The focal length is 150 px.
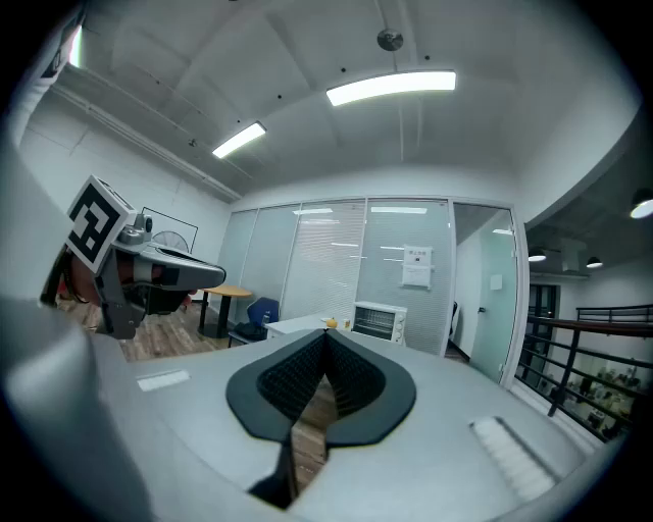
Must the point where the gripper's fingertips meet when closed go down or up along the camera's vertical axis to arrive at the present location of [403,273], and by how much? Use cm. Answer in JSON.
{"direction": "down", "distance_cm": 13.7}

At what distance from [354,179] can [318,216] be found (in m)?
0.776

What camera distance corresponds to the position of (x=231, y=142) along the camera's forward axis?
1.746 meters

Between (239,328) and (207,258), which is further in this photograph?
(207,258)

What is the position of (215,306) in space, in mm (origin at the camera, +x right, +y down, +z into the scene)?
(-2477, 1105, 2909)

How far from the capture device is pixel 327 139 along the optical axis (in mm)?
2320

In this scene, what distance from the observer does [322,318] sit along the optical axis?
1.551 metres

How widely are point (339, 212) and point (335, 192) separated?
14.45 inches

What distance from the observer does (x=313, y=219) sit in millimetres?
2302

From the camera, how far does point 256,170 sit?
3386 mm

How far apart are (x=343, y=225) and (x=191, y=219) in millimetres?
3257

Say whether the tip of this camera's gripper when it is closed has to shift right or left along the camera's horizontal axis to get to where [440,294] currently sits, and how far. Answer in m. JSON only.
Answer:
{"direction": "right", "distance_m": 1.230}

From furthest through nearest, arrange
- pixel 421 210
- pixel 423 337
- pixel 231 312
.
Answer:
pixel 231 312, pixel 421 210, pixel 423 337

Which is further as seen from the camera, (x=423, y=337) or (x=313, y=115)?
(x=313, y=115)

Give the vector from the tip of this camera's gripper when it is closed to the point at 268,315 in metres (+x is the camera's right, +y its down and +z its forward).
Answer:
(-0.672, 0.635, 1.567)

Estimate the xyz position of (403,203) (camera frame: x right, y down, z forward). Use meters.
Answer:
(0.980, -0.686, 1.791)

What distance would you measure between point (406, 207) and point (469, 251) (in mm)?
988

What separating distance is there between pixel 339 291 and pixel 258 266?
1536mm

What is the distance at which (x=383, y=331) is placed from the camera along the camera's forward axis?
1.102m

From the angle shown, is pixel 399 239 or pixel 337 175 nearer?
pixel 399 239

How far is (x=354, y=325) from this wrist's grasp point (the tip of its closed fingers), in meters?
1.207

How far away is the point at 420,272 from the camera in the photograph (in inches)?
60.69

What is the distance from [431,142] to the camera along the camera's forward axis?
172.9 cm

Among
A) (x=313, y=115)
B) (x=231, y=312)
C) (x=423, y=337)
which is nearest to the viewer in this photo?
(x=423, y=337)

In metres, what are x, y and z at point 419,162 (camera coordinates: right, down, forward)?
(1.306, -1.328, 1.768)

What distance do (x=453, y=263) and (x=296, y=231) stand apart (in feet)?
7.088

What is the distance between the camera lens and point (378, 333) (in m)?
1.108
